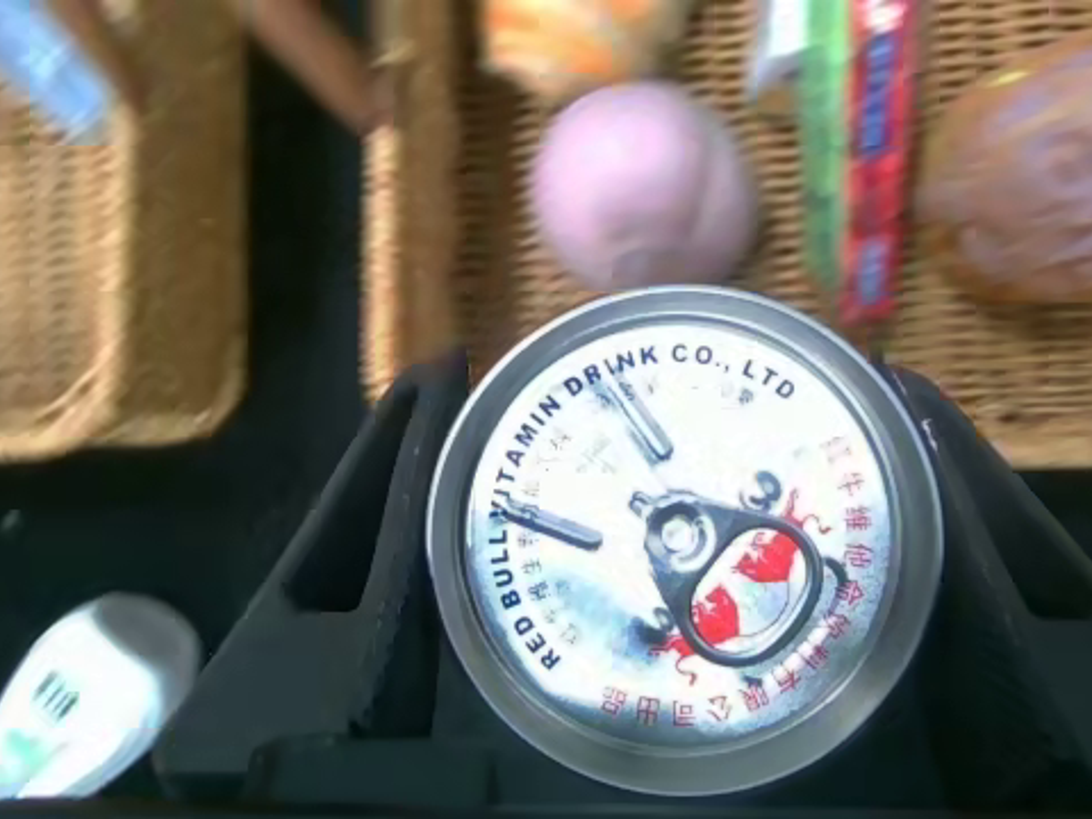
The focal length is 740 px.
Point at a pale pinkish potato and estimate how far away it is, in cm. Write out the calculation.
Position in the image: (640, 180)
Endpoints: (529, 195), (751, 174)
Size in pixels = √((751 - 529)² + (195 - 174)²) = 223 px
Real size ≈ 6.5 cm
Distance from the camera = focal length · real size / size in pixels = 740 · 6.5 / 223 = 21.6 cm
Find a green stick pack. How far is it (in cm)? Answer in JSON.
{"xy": [824, 139], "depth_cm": 20.6}
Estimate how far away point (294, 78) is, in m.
0.262
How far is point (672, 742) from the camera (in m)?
0.090
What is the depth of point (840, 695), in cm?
9.0
